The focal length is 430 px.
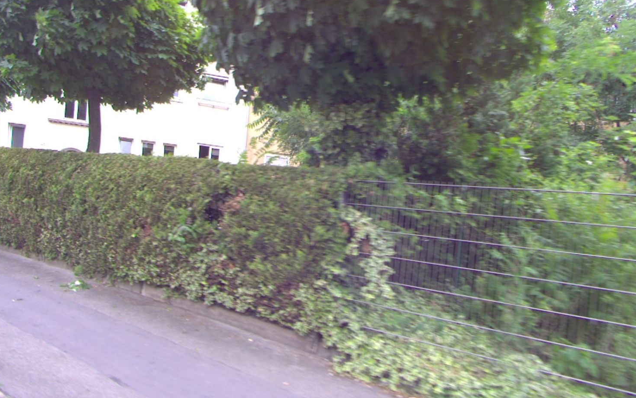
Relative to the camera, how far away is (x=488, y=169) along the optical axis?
178 inches

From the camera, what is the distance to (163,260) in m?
4.73

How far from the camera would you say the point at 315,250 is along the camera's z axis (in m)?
3.73

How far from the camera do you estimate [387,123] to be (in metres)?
4.24

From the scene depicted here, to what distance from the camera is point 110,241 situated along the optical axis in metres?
5.15

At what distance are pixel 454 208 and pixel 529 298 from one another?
902mm

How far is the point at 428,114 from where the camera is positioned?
449 cm

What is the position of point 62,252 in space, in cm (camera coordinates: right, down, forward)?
(-356, 72, 580)

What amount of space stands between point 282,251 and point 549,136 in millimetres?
3855

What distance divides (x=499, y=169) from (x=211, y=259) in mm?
3033

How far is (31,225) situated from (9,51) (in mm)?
2317

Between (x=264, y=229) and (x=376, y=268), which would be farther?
(x=264, y=229)

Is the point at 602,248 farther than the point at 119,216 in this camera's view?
No

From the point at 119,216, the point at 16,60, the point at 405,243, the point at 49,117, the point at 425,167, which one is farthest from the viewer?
the point at 49,117

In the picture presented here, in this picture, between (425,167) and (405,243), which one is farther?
(425,167)

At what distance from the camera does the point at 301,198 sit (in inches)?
150

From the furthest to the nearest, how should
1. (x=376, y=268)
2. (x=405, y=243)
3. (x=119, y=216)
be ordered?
(x=119, y=216) → (x=405, y=243) → (x=376, y=268)

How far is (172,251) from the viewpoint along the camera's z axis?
15.3 ft

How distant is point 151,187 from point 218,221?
841 millimetres

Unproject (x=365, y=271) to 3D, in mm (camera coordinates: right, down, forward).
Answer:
(407, 591, 3606)

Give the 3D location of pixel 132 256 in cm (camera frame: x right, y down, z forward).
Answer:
(-222, 66, 500)

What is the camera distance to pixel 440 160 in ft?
14.7

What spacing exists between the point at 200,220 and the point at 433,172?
2.48 meters
